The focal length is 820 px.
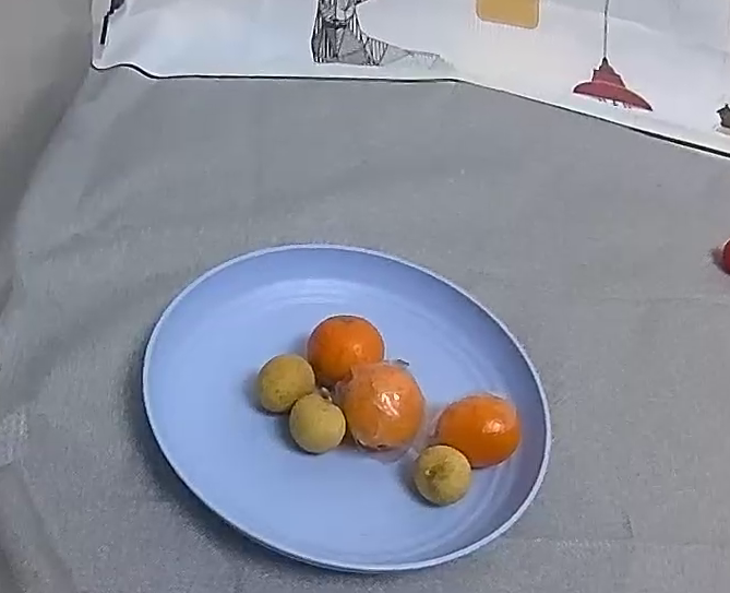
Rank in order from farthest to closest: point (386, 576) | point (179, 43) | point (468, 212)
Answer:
1. point (179, 43)
2. point (468, 212)
3. point (386, 576)

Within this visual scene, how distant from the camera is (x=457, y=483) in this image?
0.360 m

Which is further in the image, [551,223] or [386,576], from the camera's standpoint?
[551,223]

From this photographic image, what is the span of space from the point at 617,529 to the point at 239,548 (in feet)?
0.619

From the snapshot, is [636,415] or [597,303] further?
[597,303]

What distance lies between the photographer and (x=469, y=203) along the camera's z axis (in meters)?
0.553

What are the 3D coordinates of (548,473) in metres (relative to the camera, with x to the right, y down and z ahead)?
(0.095, 0.085, 0.398)

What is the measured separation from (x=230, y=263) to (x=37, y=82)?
0.144m

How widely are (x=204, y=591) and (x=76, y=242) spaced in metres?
0.234

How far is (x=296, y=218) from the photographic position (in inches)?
19.99

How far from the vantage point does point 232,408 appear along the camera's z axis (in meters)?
0.380

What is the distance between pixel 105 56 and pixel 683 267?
1.533 ft

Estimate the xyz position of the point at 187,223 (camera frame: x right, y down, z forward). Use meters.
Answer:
(-0.107, -0.045, 0.487)

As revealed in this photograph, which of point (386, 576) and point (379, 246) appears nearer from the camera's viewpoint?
point (386, 576)

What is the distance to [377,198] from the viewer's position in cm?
53.9

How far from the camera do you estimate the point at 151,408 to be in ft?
1.140

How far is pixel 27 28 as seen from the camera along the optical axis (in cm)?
40.6

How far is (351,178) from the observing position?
1.806ft

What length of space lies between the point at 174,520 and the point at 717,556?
10.90 inches

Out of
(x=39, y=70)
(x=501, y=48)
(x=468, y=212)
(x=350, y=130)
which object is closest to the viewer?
(x=39, y=70)

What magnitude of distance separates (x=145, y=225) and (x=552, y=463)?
272 mm

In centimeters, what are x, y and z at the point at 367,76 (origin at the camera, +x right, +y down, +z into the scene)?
(0.8, -18.0, 65.5)

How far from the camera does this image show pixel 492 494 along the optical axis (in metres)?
0.371
